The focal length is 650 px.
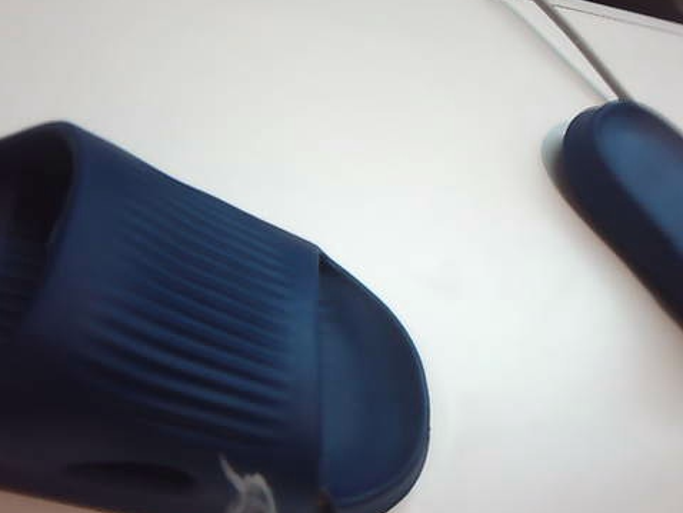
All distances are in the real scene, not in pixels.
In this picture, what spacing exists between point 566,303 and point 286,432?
201 millimetres

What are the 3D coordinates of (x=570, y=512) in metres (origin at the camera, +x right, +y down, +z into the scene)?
(0.095, 0.106, 0.269)

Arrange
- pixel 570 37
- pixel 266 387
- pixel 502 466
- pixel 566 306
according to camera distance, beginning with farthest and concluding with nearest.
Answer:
1. pixel 570 37
2. pixel 566 306
3. pixel 502 466
4. pixel 266 387

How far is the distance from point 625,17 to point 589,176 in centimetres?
23.5

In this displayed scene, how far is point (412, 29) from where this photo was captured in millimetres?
415

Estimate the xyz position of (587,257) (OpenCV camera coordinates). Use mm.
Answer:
(136, 1, 357)

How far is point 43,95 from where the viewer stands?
0.947ft

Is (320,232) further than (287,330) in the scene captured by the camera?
Yes

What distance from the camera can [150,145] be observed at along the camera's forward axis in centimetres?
29.4

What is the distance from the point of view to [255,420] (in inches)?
7.03

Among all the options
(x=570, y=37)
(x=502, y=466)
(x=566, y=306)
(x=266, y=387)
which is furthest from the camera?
(x=570, y=37)

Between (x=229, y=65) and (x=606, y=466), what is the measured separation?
0.27 metres

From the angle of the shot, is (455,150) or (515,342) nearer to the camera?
(515,342)

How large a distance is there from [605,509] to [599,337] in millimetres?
87

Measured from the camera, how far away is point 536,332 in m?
0.32

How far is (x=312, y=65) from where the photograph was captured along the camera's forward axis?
1.189ft

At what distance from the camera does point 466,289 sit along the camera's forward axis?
0.31 metres

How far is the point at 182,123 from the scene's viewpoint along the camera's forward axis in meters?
0.31

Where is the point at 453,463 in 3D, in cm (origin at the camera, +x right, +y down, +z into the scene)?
(4.5, 8.4, 26.1)

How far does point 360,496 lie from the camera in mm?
212

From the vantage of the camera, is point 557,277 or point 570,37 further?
point 570,37

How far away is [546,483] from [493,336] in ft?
0.22

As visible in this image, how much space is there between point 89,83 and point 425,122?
0.582ft
